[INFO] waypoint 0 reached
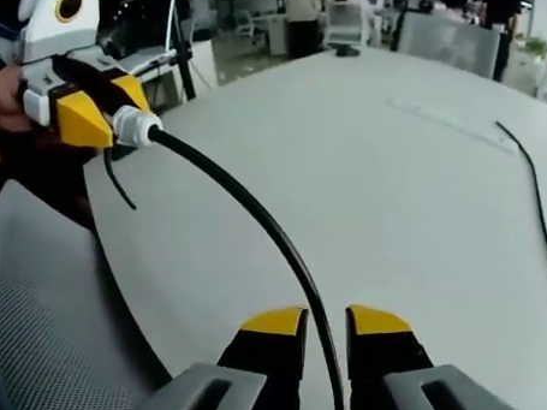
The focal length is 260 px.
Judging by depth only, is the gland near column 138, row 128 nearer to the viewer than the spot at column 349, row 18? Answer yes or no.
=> yes
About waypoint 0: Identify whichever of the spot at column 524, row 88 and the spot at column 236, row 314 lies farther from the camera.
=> spot at column 524, row 88
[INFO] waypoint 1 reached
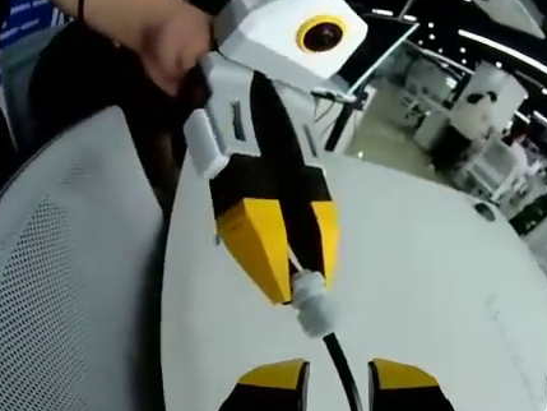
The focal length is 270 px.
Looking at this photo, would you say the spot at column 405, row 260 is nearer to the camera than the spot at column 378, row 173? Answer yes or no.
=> yes
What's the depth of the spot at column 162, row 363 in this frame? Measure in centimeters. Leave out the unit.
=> 21.1
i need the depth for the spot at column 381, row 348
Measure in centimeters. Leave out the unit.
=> 28.1
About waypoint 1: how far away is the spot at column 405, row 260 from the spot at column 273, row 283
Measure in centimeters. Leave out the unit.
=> 40.0
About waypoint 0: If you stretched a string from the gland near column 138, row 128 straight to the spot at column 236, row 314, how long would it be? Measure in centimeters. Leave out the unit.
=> 17.4
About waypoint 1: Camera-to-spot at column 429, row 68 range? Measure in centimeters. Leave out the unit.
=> 409.4
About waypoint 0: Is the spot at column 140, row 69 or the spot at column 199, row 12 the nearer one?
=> spot at column 140, row 69
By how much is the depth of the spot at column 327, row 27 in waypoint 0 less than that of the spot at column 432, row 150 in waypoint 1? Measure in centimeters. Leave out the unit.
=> 95.9
